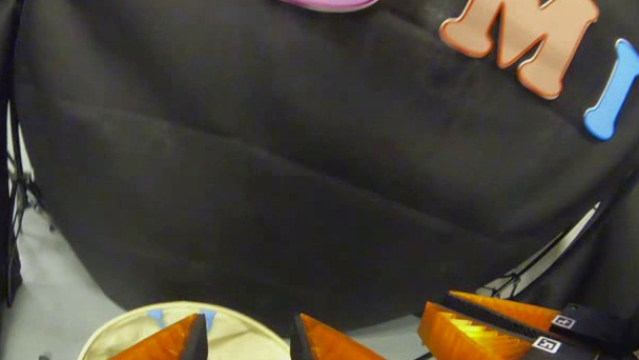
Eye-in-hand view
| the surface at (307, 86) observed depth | 513 millimeters |
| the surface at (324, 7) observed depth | 450 millimeters |
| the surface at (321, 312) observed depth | 818 millimeters |
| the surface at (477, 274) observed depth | 728 millimeters |
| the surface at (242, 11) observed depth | 439 millimeters |
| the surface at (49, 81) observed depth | 416 millimeters |
